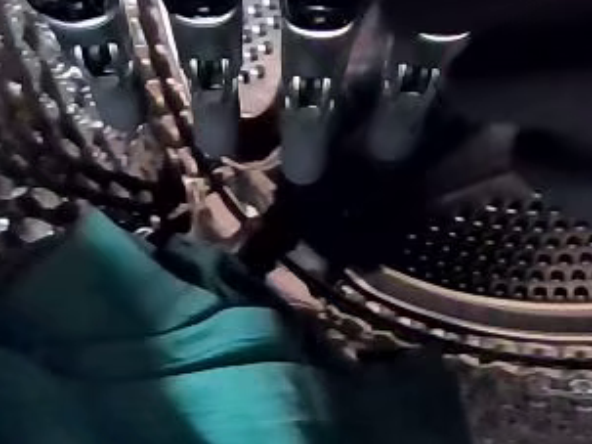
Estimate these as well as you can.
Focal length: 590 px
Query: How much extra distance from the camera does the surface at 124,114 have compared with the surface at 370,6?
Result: 0.04 m
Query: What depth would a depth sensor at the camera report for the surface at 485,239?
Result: 0.47 m
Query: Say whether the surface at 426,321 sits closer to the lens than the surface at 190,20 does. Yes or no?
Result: no
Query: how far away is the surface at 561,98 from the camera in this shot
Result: 0.07 m
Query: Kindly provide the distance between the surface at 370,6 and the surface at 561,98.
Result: 0.05 m
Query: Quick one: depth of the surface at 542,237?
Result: 0.46 m
